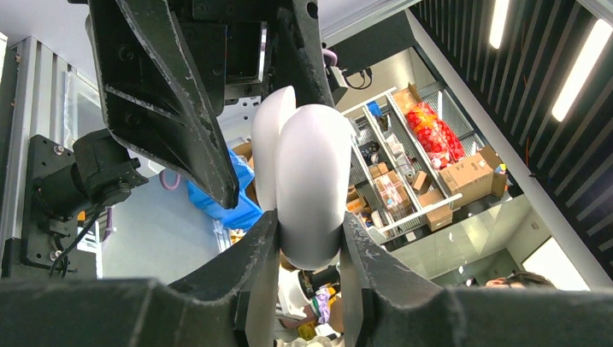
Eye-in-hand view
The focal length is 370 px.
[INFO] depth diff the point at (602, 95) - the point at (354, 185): -5.5 feet.
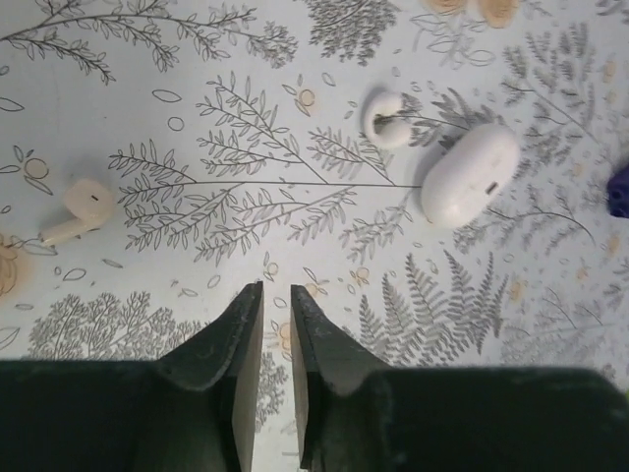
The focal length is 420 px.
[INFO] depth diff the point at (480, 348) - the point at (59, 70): 0.5 feet.
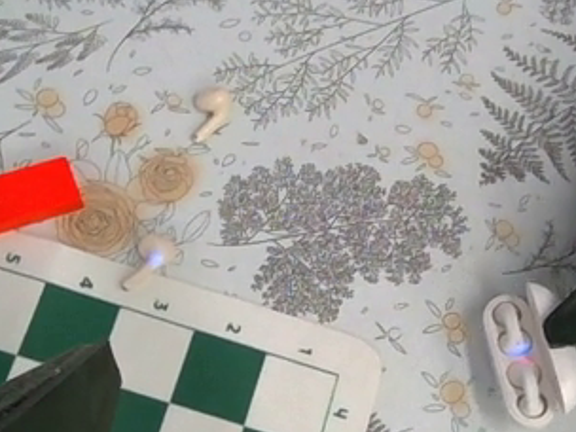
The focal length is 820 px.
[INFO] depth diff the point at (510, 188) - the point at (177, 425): 0.2 feet.
